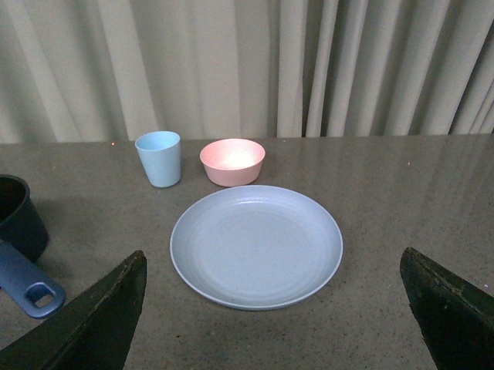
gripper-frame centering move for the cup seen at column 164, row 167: 0.149 m to the left, then 0.159 m down
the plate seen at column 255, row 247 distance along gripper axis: 0.241 m
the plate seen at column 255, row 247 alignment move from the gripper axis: 0.002 m to the right, then 0.204 m down
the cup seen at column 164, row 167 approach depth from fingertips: 0.389 m
